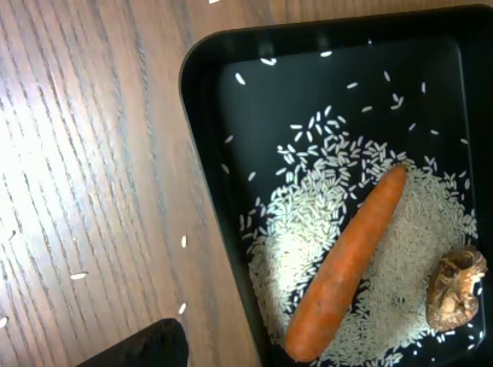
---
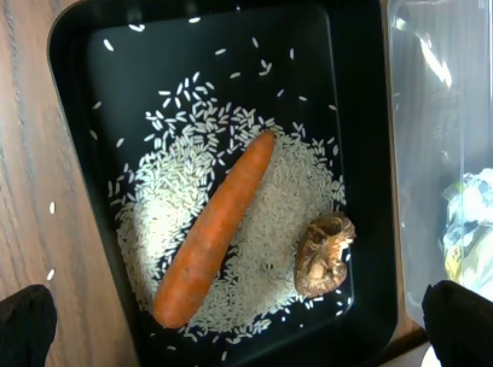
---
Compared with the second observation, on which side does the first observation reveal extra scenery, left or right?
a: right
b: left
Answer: b
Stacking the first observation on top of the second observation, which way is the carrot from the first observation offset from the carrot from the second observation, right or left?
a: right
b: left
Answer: a
